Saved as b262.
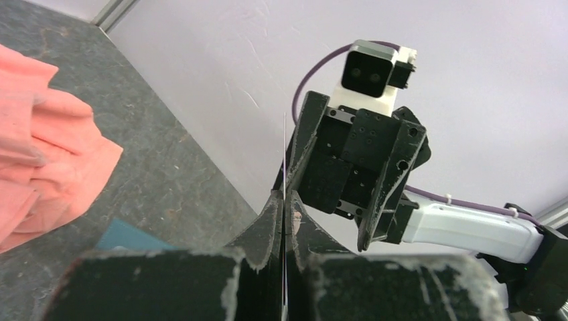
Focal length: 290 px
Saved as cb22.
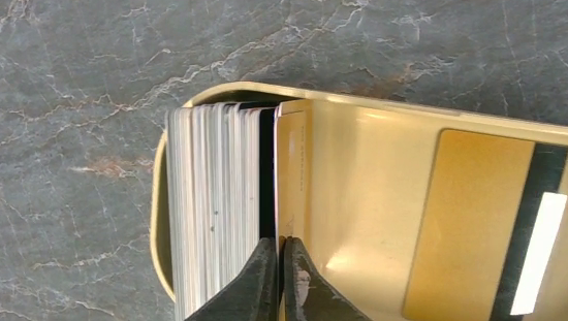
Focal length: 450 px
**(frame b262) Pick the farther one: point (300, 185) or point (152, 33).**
Point (152, 33)

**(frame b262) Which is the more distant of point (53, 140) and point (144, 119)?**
Point (144, 119)

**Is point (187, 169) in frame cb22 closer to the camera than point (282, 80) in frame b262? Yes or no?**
Yes

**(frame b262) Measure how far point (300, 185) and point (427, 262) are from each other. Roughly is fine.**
0.24 meters

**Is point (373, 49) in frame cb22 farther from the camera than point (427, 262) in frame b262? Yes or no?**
Yes

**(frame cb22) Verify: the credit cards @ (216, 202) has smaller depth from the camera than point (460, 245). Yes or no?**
Yes

